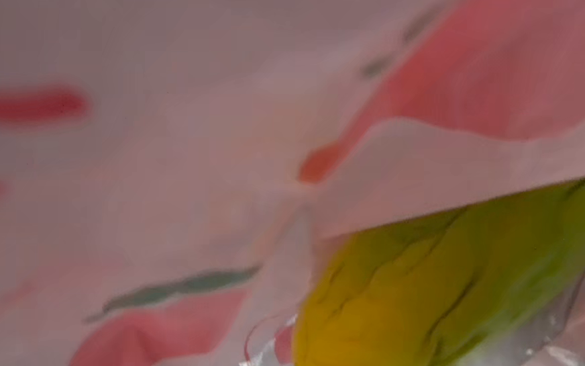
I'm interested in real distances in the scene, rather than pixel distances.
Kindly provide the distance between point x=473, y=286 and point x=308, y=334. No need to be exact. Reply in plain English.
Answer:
Point x=473, y=286 and point x=308, y=334 are 5 cm apart.
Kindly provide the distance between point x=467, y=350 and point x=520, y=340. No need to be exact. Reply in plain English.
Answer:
In the real scene, point x=467, y=350 and point x=520, y=340 are separated by 4 cm, point to point.
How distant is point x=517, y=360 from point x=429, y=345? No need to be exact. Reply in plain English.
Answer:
The distance from point x=429, y=345 to point x=517, y=360 is 5 cm.
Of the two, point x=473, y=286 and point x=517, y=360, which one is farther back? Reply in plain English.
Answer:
Between point x=473, y=286 and point x=517, y=360, the one lying at greater depth is point x=517, y=360.
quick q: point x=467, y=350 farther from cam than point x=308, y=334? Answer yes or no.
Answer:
no
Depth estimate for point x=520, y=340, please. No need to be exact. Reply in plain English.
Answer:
The camera is separated from point x=520, y=340 by 13 cm.
